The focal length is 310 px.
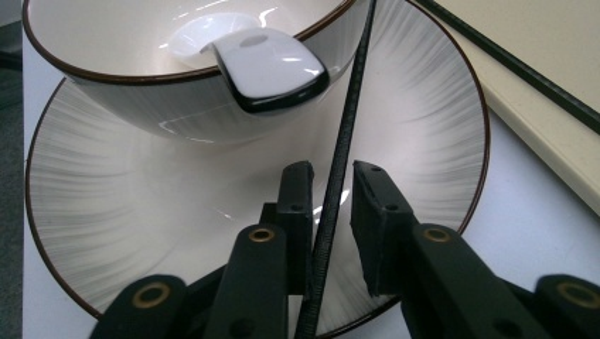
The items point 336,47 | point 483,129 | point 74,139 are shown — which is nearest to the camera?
point 336,47

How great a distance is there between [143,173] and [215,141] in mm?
55

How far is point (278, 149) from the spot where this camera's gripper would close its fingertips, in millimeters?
39

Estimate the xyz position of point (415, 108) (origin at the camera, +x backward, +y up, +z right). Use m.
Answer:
(-0.141, 0.028, 0.053)

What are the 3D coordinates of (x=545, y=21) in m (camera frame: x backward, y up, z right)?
(-0.170, 0.083, 0.137)

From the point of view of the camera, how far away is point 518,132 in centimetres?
13.5

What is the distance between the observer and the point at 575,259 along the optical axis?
0.115 meters

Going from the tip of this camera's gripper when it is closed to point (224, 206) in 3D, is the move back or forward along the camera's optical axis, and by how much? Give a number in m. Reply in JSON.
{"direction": "forward", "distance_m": 0.019}

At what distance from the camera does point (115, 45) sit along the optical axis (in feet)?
0.390

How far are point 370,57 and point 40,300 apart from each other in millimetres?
185

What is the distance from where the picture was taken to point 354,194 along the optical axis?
3.68 inches

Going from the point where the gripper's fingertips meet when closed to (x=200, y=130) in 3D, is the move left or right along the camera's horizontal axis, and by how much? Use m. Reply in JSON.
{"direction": "left", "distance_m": 0.041}

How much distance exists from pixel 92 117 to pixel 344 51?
0.125m

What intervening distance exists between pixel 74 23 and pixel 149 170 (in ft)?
0.211

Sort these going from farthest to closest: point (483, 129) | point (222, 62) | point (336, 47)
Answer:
point (483, 129), point (336, 47), point (222, 62)

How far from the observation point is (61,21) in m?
0.103

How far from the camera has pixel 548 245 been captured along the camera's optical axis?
0.389 feet

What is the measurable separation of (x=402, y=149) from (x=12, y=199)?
3.305 feet

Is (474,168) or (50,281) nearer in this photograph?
(474,168)

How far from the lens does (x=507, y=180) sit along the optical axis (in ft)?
0.433

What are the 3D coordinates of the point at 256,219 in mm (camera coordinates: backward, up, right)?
(-129, -21, -18)

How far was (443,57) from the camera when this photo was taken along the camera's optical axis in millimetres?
134

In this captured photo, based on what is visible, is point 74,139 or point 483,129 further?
point 74,139

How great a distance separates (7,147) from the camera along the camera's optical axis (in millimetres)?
856

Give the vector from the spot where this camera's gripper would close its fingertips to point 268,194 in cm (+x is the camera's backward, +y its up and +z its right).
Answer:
(-2.0, -0.3, -2.4)

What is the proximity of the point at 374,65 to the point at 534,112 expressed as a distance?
78 mm

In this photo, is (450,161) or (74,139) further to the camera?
(74,139)
